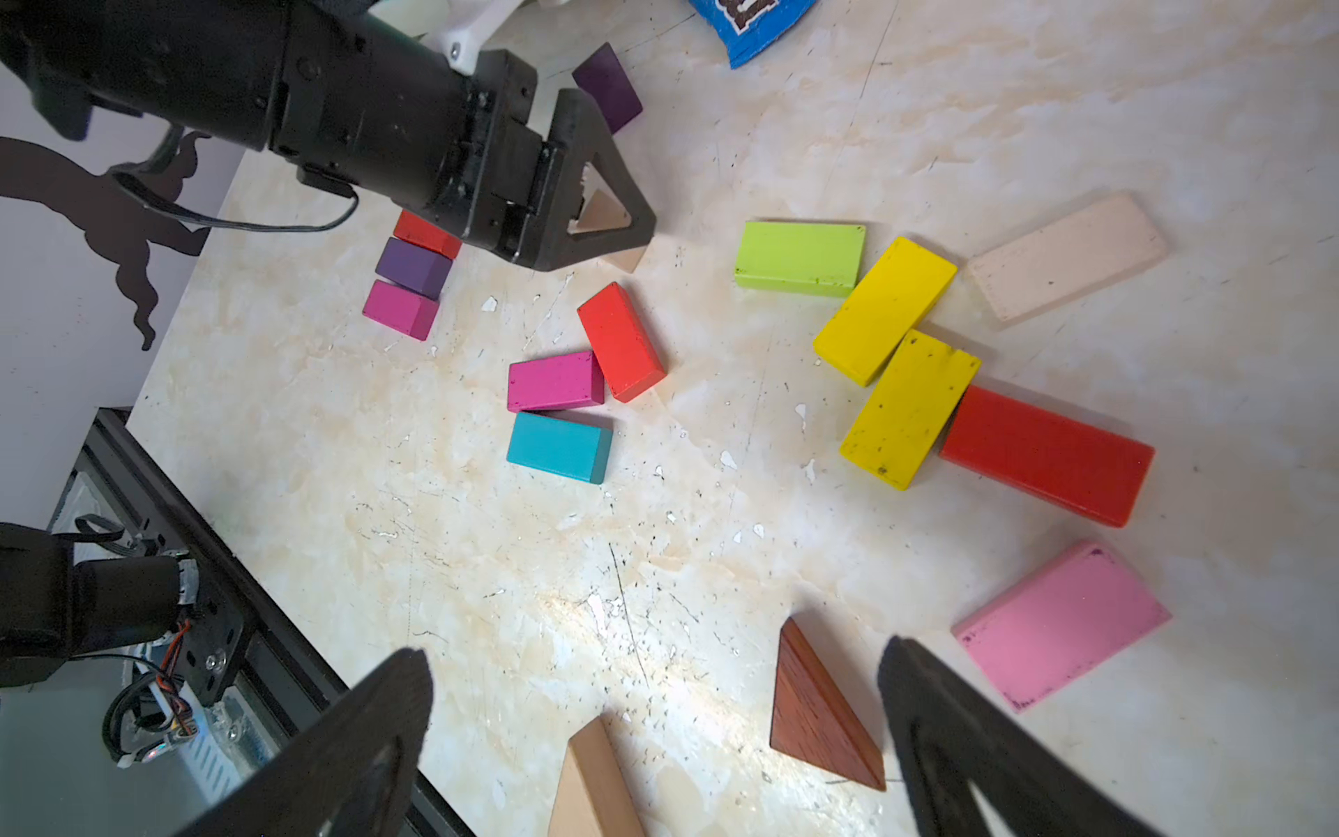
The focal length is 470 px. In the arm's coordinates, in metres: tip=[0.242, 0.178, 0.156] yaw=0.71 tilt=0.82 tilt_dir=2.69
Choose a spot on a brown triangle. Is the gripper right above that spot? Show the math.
Brown triangle: pixel (820, 717)
Going straight down, the gripper lands at: (774, 597)
Gap right in the picture ~ 0.020 m
Gap up in the picture ~ -0.037 m
Picture right, in the arm's axes = (cos(yaw), sin(yaw)) = (cos(0.71), sin(0.71)) = (0.758, 0.652)
Picture up, in the arm's axes = (-sin(yaw), cos(yaw)) = (-0.652, 0.758)
Move = gap right * picture right + gap up * picture up = 0.020 * (0.758, 0.652) + (-0.037) * (-0.652, 0.758) = (0.039, -0.015) m
Goal = tip + move = (0.242, 0.178) + (0.039, -0.015) = (0.281, 0.163) m
Length of the move = sqrt(0.039**2 + (-0.015)**2) = 0.042 m
Lined up (within 0.02 m)? 0.042 >= 0.02, so no
